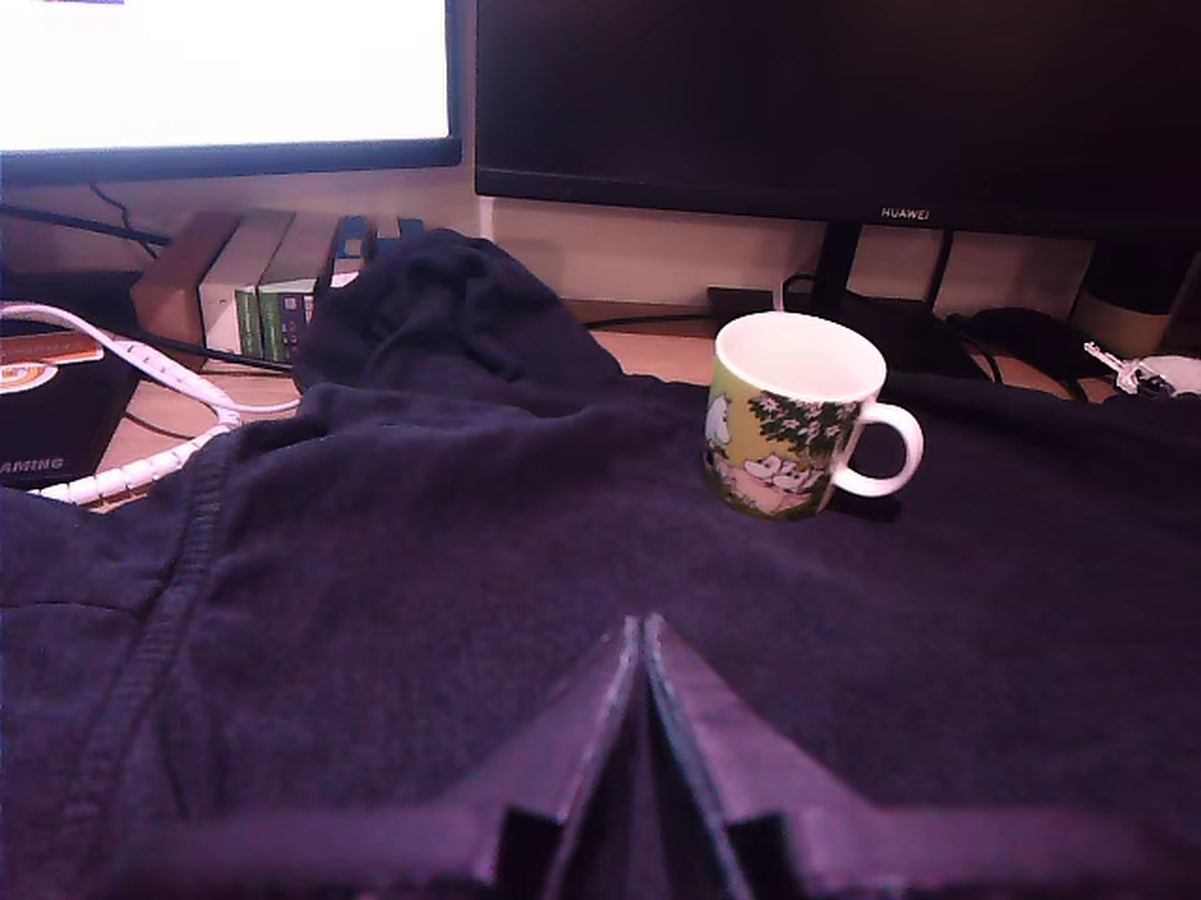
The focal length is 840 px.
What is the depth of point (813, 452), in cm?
40.3
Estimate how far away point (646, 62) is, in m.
0.481
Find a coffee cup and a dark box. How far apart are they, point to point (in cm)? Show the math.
Coffee cup: at (798, 417), depth ≈ 38.9 cm
Dark box: at (47, 405), depth ≈ 43.9 cm
Gap across the image ≈ 37.6 cm
Depth gap = 43.9 - 38.9 = 5.0 cm
Distance = √(gap across the image² + depth gap²) = √(37.6² + 5.0²) = 37.9 cm
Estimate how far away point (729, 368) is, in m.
0.399
